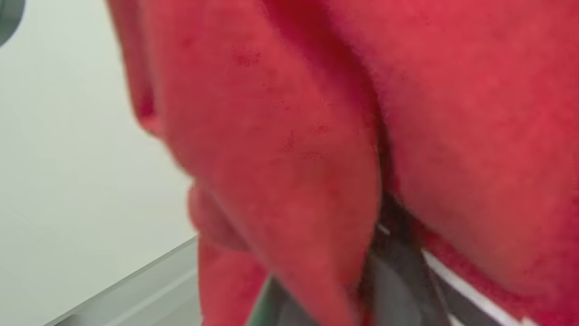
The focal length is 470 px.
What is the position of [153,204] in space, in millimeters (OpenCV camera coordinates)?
(-198, 60, 728)

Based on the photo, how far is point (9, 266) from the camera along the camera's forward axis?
2.012 ft

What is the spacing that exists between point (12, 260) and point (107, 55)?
0.274 m

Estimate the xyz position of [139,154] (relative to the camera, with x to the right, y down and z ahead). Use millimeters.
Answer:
(-208, -13, 692)

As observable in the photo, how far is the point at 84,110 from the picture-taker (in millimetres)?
623

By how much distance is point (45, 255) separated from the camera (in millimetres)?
637

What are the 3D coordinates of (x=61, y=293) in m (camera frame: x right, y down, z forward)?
(-0.298, 0.171, 0.664)

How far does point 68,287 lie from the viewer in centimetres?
66.9

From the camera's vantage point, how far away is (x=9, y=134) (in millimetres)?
575

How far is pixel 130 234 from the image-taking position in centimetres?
71.5

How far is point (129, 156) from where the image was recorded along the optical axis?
68.1cm

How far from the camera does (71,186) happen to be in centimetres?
63.7

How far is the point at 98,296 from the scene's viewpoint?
70.0cm
